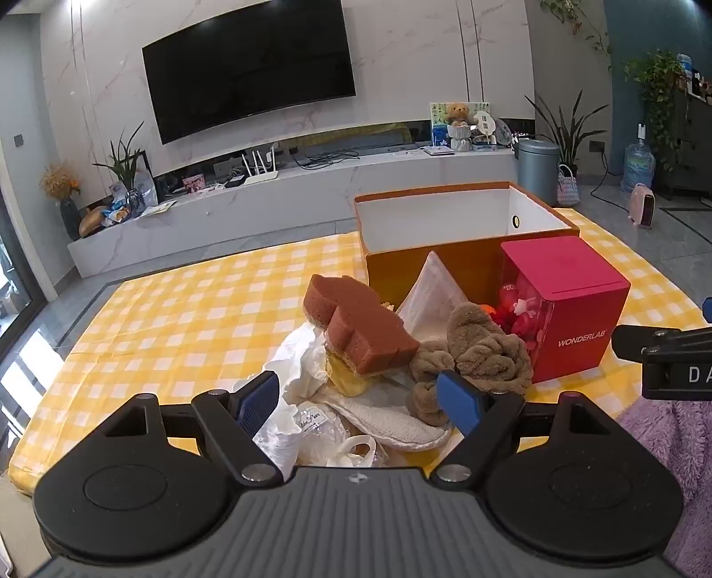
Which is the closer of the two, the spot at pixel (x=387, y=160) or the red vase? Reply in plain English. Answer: I can't spot any red vase.
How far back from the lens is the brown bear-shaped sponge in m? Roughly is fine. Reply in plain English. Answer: In camera coordinates, the brown bear-shaped sponge has a depth of 0.28m.
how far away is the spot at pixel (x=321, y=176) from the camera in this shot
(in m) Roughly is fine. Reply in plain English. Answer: Along the camera's viewing axis, the spot at pixel (x=321, y=176) is 1.70m out.
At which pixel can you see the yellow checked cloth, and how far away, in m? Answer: (x=177, y=320), 0.51m
